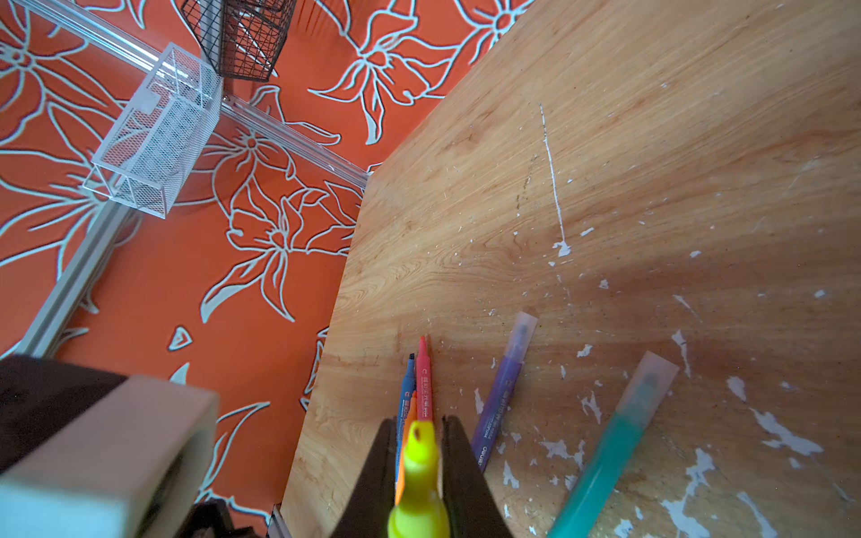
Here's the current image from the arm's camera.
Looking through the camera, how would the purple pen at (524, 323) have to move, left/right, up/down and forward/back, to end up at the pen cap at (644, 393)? right 1.4 inches / down 0.8 inches / back 3.1 inches
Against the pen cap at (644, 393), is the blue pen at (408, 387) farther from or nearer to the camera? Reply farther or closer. farther
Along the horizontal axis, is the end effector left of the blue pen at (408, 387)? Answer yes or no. no
